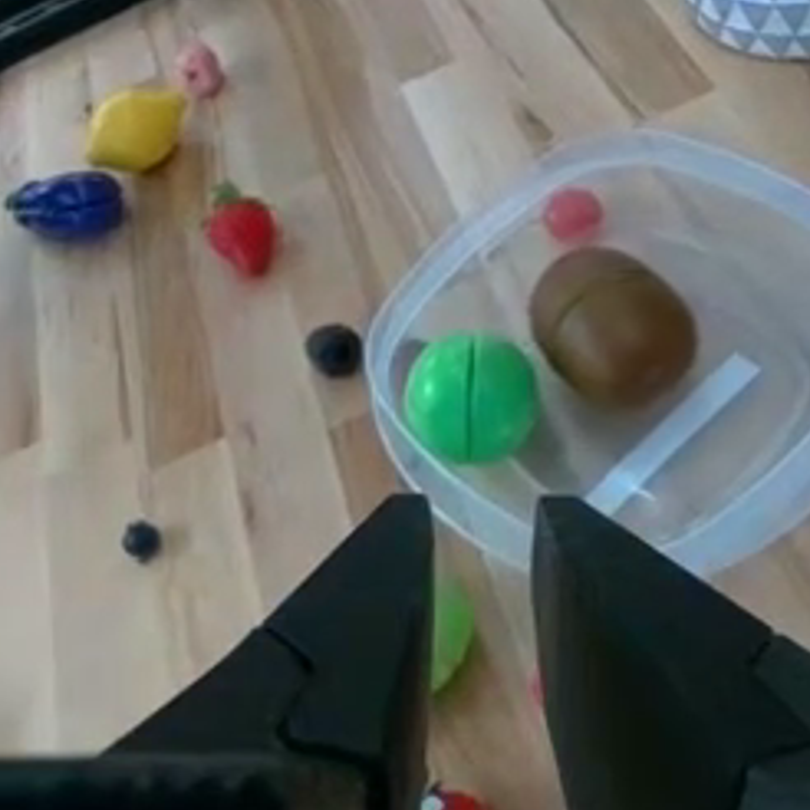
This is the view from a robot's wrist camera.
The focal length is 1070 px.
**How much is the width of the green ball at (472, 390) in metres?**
0.049 m.

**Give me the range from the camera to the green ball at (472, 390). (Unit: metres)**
0.375 m.

